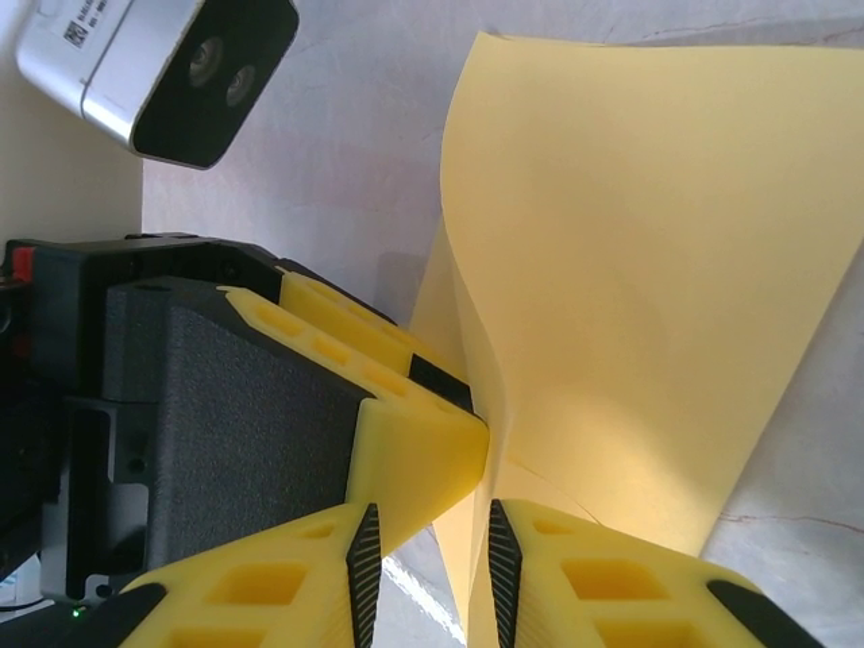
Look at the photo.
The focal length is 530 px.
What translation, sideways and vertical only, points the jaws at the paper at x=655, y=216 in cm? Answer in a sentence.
To line the gripper up with the paper at x=655, y=216, it should move 4.6 cm right and 4.5 cm up.

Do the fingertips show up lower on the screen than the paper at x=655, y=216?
Yes.

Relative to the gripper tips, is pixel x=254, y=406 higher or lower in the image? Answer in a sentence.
In the image, pixel x=254, y=406 appears higher than the gripper tips.

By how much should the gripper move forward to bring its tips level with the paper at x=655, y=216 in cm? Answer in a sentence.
For the fingertips to be even with the paper at x=655, y=216, the arm must advance 4.0 cm.

